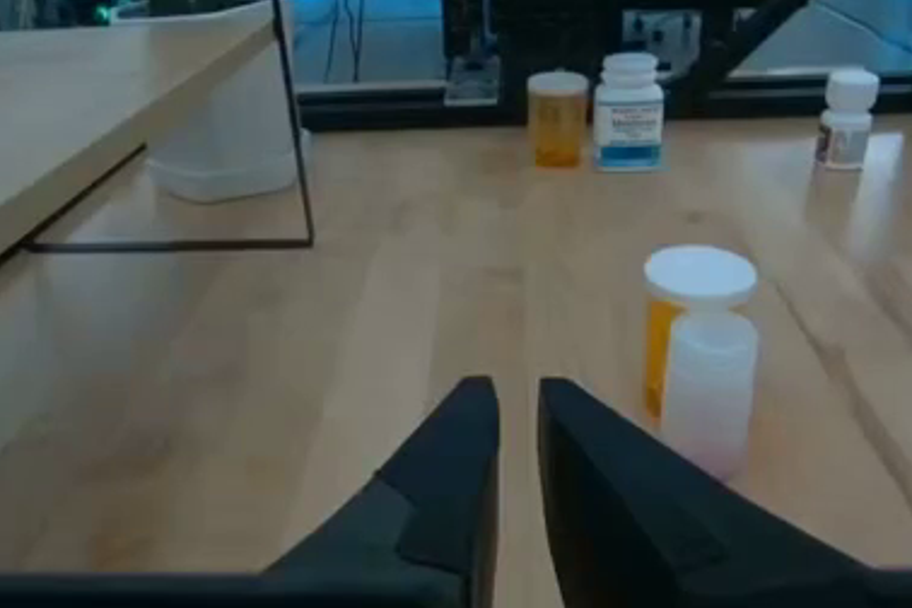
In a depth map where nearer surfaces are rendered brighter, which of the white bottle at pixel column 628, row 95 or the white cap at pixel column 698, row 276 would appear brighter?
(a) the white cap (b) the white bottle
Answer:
a
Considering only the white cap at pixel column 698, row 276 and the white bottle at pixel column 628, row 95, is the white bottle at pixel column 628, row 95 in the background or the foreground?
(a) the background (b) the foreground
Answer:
a
